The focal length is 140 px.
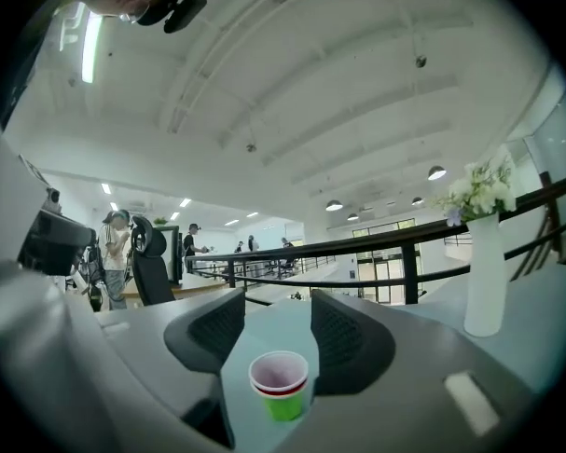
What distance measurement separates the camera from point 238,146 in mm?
3214

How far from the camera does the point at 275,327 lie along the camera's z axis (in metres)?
0.412

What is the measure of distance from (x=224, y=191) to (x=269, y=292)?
2.872 metres

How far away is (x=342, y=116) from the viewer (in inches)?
104.60

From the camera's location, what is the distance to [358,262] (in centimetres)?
733.8

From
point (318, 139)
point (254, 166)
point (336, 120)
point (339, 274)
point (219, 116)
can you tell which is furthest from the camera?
point (339, 274)

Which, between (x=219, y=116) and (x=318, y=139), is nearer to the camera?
(x=219, y=116)

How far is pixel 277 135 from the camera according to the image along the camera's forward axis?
10.438ft

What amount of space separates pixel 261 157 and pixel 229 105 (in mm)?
1942

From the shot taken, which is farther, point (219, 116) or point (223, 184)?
point (223, 184)

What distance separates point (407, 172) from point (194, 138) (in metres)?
7.133

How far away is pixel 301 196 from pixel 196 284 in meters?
5.600

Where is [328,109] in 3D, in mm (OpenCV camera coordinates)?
(1021, -2572, 2494)

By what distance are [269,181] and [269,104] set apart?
2.591 meters

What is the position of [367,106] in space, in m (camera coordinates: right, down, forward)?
(1.914, -2.658, 2.288)

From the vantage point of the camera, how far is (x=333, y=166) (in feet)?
14.347

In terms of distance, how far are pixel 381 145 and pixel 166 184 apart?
223.43 inches

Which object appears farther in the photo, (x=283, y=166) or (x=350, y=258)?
(x=350, y=258)

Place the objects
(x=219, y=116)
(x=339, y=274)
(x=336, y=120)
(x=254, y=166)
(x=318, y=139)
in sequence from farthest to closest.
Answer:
(x=339, y=274)
(x=254, y=166)
(x=318, y=139)
(x=336, y=120)
(x=219, y=116)

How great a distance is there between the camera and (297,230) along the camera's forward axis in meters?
6.340

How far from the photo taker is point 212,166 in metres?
3.119

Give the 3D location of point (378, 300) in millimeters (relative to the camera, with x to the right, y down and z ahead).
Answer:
(5103, 4004, 6322)

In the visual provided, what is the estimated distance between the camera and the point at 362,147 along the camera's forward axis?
3.695 meters
